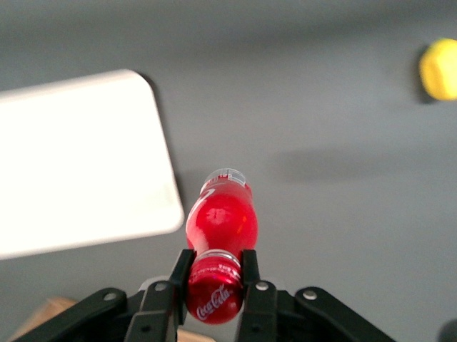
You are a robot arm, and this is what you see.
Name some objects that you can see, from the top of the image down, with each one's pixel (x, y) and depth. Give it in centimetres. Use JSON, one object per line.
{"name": "yellow object", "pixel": [438, 65], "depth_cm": 38.4}
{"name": "white rectangular board", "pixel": [85, 161], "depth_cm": 44.5}
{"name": "light wooden object", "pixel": [53, 306], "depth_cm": 51.6}

